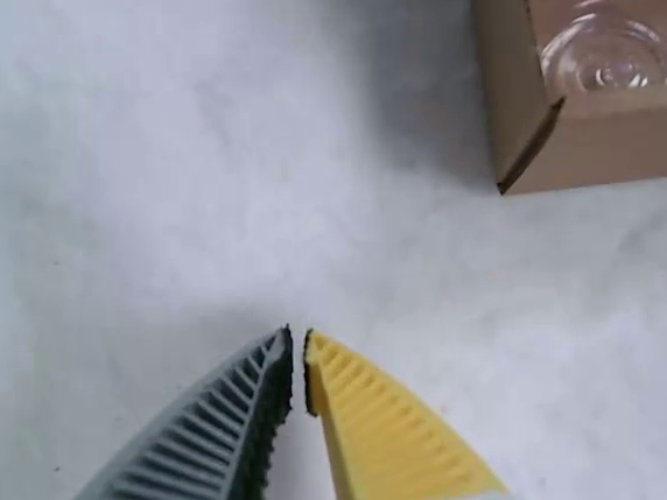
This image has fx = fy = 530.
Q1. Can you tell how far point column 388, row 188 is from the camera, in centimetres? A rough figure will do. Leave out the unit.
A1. 17

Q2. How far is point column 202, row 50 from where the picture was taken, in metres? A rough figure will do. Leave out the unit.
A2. 0.19

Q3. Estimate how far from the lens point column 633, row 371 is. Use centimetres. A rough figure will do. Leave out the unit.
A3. 15

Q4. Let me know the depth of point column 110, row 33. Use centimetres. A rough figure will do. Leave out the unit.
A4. 19

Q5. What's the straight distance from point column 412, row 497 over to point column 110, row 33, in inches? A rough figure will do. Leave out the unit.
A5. 7

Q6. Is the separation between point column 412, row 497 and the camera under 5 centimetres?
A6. No.

